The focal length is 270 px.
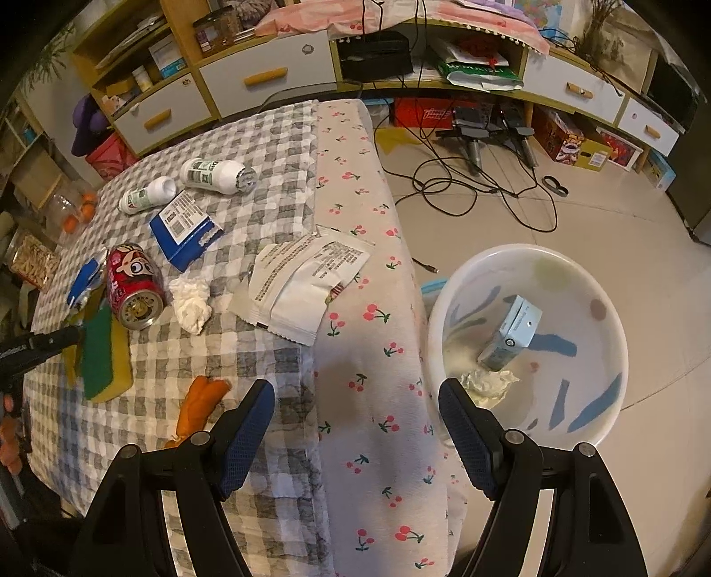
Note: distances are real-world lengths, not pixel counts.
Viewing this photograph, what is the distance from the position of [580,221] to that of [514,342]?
0.649m

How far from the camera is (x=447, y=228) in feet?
1.901

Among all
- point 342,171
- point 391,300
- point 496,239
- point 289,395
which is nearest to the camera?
point 289,395

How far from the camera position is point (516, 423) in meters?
0.295

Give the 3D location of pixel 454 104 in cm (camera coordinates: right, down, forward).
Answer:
(30.9, -65.8, 64.1)

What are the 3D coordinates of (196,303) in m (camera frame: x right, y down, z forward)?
(-0.123, -0.006, 0.185)

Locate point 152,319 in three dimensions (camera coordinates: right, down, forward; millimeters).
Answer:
(-191, 7, 205)

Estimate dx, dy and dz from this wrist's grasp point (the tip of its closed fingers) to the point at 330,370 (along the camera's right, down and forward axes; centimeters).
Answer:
(-1.9, 0.2, 4.9)

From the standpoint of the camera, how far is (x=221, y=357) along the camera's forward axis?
183mm

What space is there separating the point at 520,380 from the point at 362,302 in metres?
0.267

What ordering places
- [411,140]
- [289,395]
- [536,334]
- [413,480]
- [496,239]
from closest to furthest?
[413,480] → [289,395] → [536,334] → [496,239] → [411,140]

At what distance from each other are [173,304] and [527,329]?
317 millimetres

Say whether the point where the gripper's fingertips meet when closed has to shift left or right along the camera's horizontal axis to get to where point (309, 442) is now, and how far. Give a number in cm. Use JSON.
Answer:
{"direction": "left", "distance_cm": 3.1}

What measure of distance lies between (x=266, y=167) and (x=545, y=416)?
0.426m

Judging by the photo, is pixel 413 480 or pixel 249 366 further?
pixel 249 366

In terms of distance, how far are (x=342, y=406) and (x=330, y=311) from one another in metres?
0.067

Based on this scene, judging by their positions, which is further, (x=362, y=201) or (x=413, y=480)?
(x=362, y=201)

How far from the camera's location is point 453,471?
27.0 cm

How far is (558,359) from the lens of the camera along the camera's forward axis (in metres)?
0.252

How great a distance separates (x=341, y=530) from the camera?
13.3 cm

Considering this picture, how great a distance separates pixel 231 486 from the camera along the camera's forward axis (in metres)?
0.060

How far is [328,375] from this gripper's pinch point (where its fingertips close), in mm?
52

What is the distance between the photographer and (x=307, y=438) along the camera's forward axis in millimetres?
157

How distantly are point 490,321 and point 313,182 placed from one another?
0.867ft

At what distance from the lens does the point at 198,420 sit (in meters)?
0.155

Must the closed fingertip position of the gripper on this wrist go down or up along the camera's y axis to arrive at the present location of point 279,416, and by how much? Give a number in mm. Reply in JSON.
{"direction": "down", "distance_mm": 31}

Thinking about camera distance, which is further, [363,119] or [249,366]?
[363,119]
